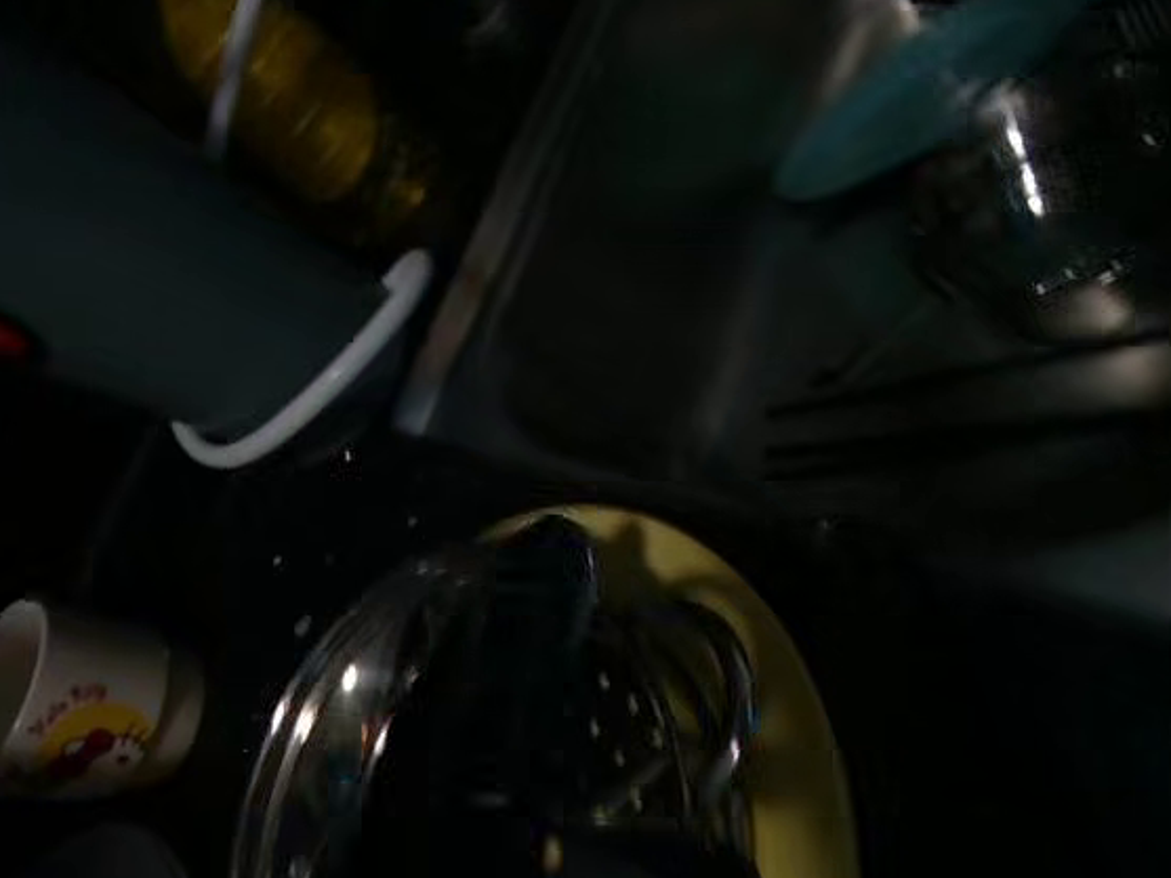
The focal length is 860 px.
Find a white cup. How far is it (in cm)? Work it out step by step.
Location: (68, 711)
Endpoints: (75, 798), (84, 617)
Apparent size = √((84 - 75)² + (798 - 617)²) = 181 px
Physical size ≈ 8.0 cm
Depth = focal length · physical size / apparent size = 860 · 8.0 / 181 = 38.0 cm
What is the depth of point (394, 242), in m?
0.472
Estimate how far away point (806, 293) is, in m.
0.515
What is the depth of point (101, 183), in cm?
31.7
